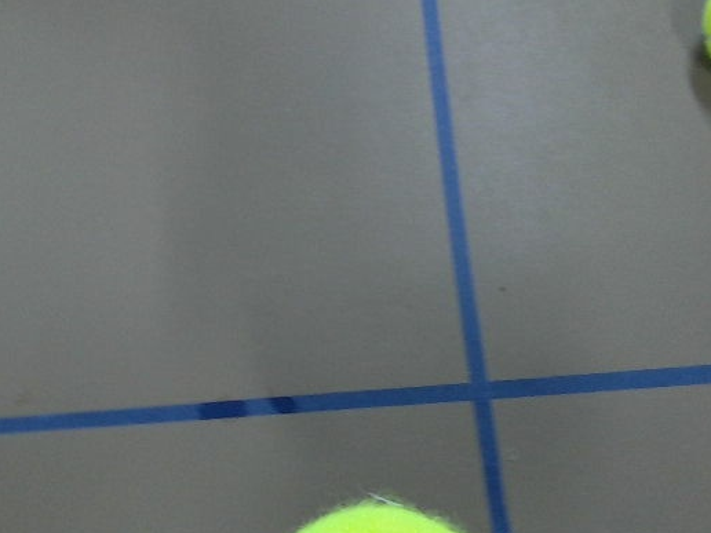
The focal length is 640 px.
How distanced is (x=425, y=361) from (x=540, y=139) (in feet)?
0.488

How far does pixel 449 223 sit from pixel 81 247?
0.764 ft

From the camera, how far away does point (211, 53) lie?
42.9 centimetres

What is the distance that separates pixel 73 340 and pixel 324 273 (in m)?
0.162

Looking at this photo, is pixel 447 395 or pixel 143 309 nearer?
pixel 447 395

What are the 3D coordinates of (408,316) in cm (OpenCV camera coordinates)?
(3.0, 2.9, 36.6)

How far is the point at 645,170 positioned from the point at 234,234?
243mm

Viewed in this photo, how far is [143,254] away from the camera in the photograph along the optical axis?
396mm

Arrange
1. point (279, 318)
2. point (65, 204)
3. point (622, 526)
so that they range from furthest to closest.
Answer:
point (65, 204) → point (279, 318) → point (622, 526)

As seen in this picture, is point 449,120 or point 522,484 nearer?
point 522,484

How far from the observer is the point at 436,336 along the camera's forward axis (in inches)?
14.19

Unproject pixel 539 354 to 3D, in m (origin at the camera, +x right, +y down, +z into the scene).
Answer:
(0.100, 0.048, 0.351)

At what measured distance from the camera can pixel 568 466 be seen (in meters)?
0.335

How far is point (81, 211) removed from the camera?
409mm

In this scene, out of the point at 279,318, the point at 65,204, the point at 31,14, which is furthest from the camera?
the point at 31,14

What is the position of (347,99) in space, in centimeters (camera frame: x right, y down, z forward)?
(-0.5, -10.6, 40.7)

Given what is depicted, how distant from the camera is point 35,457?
0.369 metres

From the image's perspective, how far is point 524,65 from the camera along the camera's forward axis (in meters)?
0.398

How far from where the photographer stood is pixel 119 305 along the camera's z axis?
0.388 meters

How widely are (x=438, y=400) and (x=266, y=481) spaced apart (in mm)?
106

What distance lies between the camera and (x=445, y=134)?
1.288 feet

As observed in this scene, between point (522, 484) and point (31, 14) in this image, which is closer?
point (522, 484)

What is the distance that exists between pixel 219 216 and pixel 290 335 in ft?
0.292
